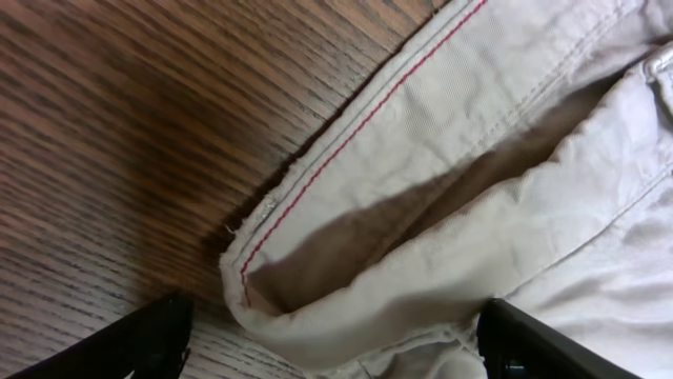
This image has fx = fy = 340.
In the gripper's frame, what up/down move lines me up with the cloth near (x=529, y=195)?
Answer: 2.9 centimetres up
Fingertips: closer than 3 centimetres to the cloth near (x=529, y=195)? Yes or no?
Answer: no
